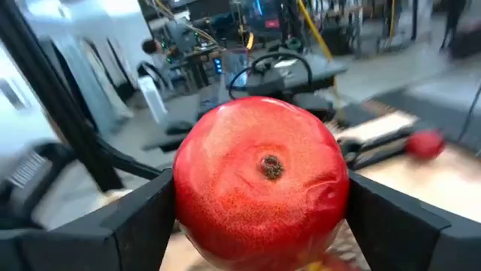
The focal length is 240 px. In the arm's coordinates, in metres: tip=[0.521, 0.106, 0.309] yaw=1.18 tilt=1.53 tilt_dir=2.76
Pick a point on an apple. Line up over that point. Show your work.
Apple: at (261, 181)
Spot straight below the gripper: (262, 178)
Gap right in the picture ≈ 0.000 m
Gap up in the picture ≈ -0.019 m
Picture right, in the arm's axes = (cos(yaw), sin(yaw)) = (cos(1.18), sin(1.18)) = (0.381, 0.925)
Picture up, in the arm's axes = (-sin(yaw), cos(yaw)) = (-0.925, 0.381)
Move = gap right · picture right + gap up · picture up = 0.000 · (0.381, 0.925) + (-0.019) · (-0.925, 0.381) = (0.018, -0.007) m
Target = tip + move = (0.521, 0.106) + (0.018, -0.007) = (0.539, 0.099) m
Distance to move = √(0.018² + (-0.007)²) = 0.019 m
Lined up before moving (within 0.02 m)? 0.019 < 0.02, so yes
